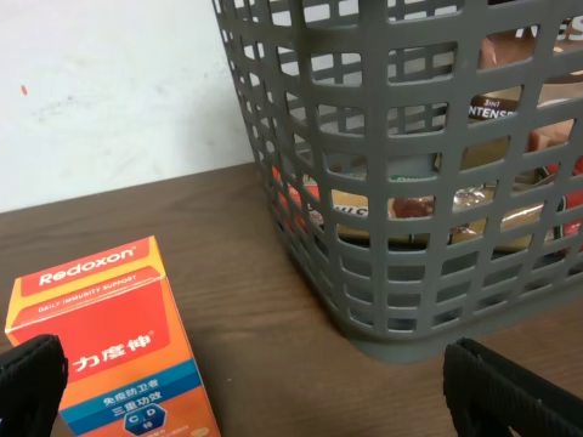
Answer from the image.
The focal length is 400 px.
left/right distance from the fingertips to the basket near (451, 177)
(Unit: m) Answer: I need to move sideways to line up with the basket near (451, 177), and the move is 0.089 m right.
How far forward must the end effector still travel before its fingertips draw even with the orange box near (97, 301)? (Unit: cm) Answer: Moving straight along its axis, the tool tip reaches the level of the orange box near (97, 301) after 6.4 cm.
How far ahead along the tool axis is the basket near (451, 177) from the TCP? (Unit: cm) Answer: The approach-axis offset between the TCP and the basket near (451, 177) is 9.8 cm.
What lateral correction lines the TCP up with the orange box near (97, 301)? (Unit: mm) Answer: The lateral move that lines the hand up with the orange box near (97, 301) is 67 mm left.
